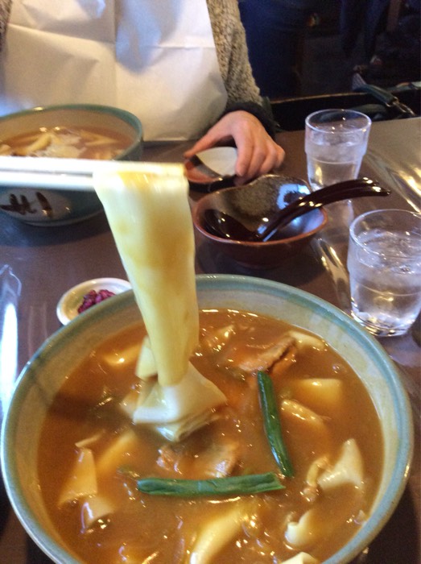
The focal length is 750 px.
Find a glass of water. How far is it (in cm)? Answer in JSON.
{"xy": [335, 145], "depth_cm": 76.5}
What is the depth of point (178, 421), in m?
0.489
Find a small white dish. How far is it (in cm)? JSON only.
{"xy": [81, 291], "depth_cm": 62.8}
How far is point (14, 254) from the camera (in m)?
0.692
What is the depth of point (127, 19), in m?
0.883
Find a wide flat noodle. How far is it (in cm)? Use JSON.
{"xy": [156, 255], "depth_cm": 43.2}
